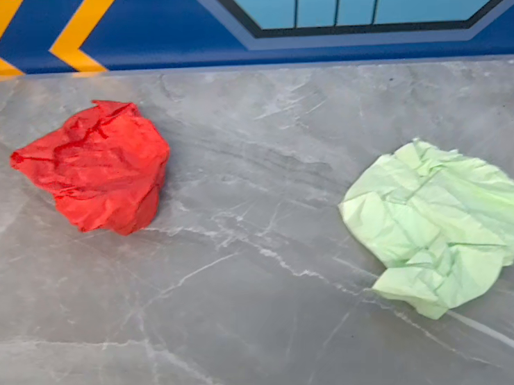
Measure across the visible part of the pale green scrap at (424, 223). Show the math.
Real span ≈ 10.7 cm
Endpoints: (351, 187), (506, 264)
Span in the image = √((506 − 351)² + (264 − 187)²) = 173 px
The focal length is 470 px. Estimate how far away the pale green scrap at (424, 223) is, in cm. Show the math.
Depth = focal length × real span ÷ span in the image = 470 × 10.7 ÷ 173 = 29.1 cm
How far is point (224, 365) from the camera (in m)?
0.262
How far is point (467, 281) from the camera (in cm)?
26.8
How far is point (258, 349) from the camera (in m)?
0.266
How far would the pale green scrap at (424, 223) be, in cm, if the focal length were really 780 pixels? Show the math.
Depth = focal length × real span ÷ span in the image = 780 × 10.7 ÷ 173 = 48.2 cm
